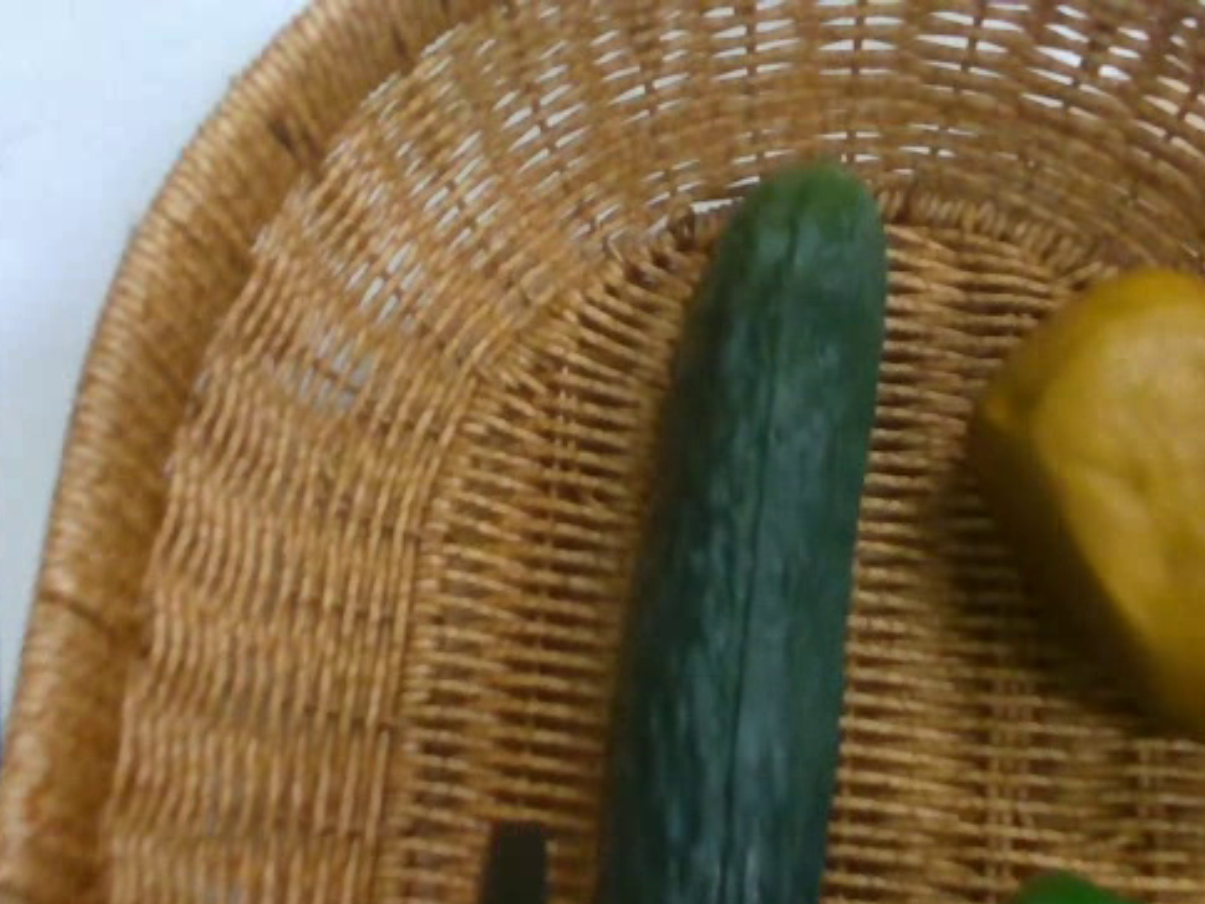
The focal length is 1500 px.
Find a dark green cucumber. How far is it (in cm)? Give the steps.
Location: (743, 623)
Endpoints: (631, 614), (846, 637)
Size in the image = sqrt((846 - 631)^2 + (637 - 614)^2) = 216 px
Physical size ≈ 3.7 cm
Depth = focal length * physical size / size in the image = 1500 * 3.7 / 216 = 25.7 cm
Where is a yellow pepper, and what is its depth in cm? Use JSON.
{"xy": [1198, 521], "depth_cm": 24.7}
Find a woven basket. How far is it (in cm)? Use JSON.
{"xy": [245, 526], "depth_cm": 28.8}
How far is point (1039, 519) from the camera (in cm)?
26.4
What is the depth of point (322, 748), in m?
0.29
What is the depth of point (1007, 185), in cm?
31.7
